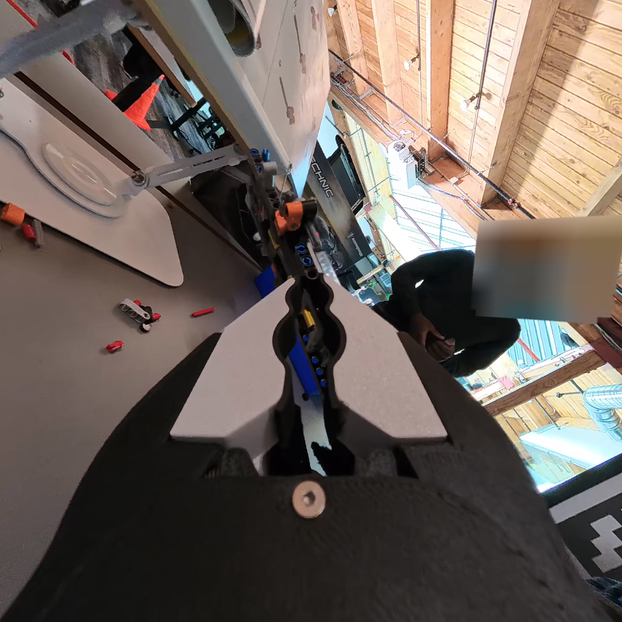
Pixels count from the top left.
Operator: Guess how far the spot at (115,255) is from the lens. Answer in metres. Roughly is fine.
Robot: 0.25 metres
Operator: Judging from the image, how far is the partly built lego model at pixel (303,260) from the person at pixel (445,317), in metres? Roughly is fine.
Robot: 0.92 metres
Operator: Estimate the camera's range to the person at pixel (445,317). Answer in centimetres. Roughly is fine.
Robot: 94 centimetres
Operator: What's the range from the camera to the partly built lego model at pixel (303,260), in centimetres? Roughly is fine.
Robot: 15 centimetres
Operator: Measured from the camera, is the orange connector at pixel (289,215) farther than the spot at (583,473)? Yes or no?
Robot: No
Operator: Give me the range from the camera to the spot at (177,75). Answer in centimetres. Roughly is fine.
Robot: 138 centimetres
